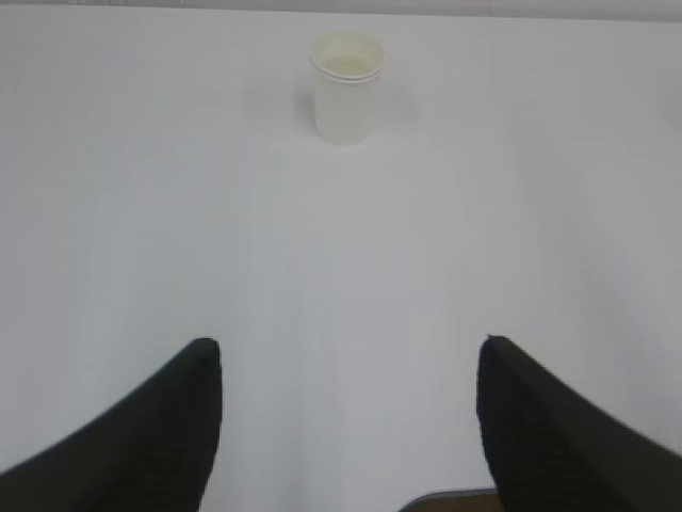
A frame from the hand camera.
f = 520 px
longest dimension the paper cup
A rough figure will do. Spell it out.
four inches
narrower than 3 inches, the paper cup? Return a boolean.
true
What's the distance from my viewpoint to the paper cup? A rough figure will do. Spell it out.
nineteen inches
